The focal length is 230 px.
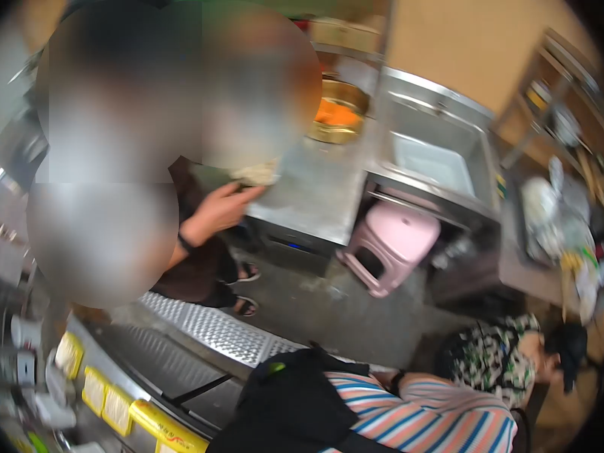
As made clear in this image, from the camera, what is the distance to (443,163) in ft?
2.767

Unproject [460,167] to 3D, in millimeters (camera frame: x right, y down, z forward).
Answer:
(698, -255, 824)

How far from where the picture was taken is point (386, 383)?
443 millimetres

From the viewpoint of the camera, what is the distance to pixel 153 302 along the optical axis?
128.9 cm

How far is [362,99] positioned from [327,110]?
0.173m

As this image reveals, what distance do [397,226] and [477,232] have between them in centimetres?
37.1

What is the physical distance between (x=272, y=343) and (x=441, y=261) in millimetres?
1050

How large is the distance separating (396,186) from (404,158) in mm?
186

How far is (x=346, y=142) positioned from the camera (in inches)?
31.11

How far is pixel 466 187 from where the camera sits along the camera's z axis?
31.35 inches

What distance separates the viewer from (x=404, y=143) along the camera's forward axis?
2.865ft

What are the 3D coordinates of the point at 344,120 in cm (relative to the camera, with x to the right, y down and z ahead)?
(16.0, -38.9, 77.9)

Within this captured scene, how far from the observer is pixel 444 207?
798 mm

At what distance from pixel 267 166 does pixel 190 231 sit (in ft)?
0.938

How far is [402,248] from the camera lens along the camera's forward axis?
911 mm

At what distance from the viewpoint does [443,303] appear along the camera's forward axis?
42.99 inches

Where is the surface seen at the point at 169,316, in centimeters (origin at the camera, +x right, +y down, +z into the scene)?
(-85.5, 59.1, 125.6)
